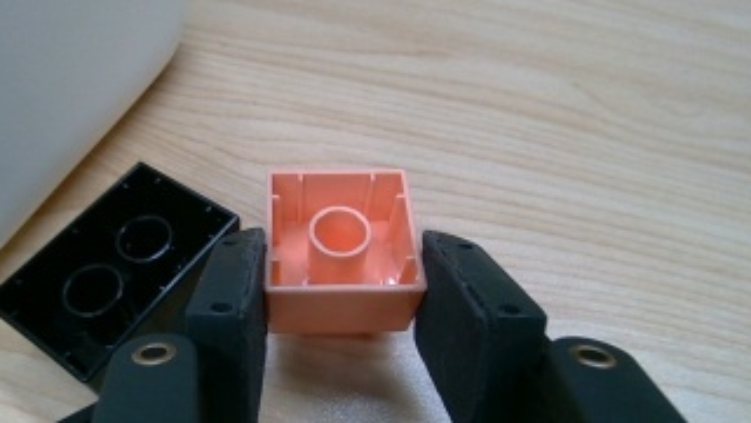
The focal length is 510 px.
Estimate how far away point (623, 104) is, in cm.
16.9
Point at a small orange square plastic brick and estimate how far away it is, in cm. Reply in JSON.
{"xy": [369, 294], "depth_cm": 9.4}
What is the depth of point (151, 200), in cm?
12.3
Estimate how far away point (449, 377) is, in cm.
8.5
